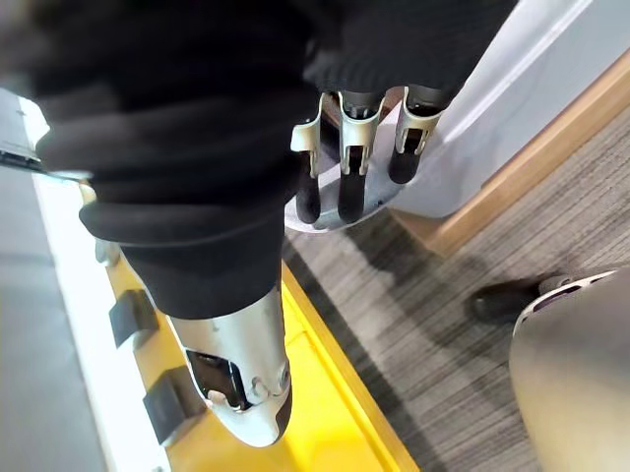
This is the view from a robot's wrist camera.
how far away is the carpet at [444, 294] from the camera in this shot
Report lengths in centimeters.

56 centimeters

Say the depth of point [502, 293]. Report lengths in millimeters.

504 millimeters

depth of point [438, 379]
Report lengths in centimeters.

55 centimeters

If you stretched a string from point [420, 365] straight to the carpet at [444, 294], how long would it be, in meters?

0.14 meters

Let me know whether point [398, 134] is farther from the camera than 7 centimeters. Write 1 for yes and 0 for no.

1

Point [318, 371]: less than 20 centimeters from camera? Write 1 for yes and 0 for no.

0

